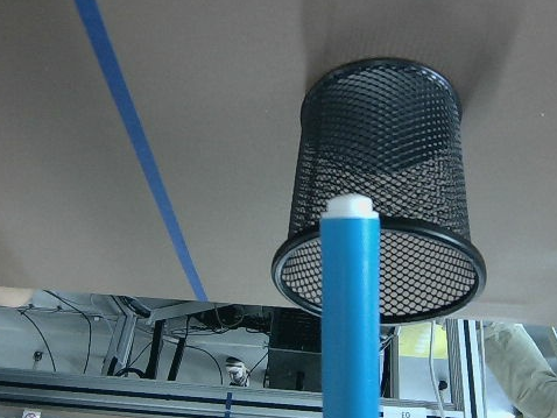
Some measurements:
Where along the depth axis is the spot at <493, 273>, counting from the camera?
Around 39.2 centimeters.
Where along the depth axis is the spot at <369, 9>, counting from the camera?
Around 23.0 centimeters.
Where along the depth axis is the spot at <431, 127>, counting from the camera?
Around 23.3 centimeters.
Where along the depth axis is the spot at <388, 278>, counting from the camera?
Around 26.4 centimeters.
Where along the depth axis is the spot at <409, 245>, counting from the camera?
Around 25.5 centimeters.
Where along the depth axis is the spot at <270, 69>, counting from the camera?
Around 26.2 centimeters.
